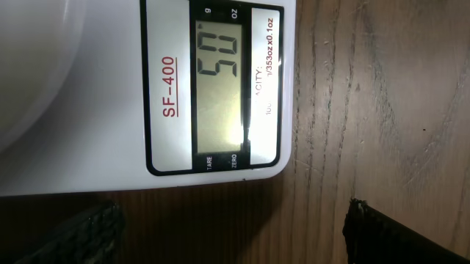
what correction lines the end effector up with the display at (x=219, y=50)? horizontal and vertical
A rough figure will do. Use a full sentence.
=> Along its own axes, the gripper should go toward the display by 1 cm to the left and 6 cm up.
What two moves in the plane perpendicular to the gripper's axis would put the TCP in line with the white scale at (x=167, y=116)? A rough figure will do. Use a full sentence.
=> In the wrist camera view, aligning the jaws with the white scale takes a move of 3 cm to the left and 4 cm up.
Along the gripper's axis, how far is the display ahead of the jaws? A rough figure will do. Use a full sentence.
=> The fingertips would draw even with the display after a forward move of 3 cm.
